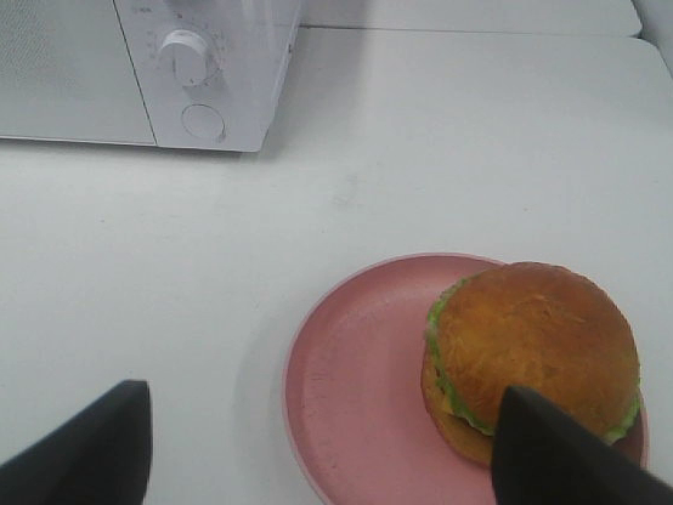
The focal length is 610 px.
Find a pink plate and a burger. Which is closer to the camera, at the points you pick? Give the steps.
Pink plate: pixel (358, 414), depth ≈ 36.7 cm
Burger: pixel (532, 340), depth ≈ 28.0 cm
Compare the depths: 28.0 < 36.7
Answer: burger
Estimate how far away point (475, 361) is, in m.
0.29
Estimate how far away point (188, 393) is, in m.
0.39
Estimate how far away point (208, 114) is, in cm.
49.2
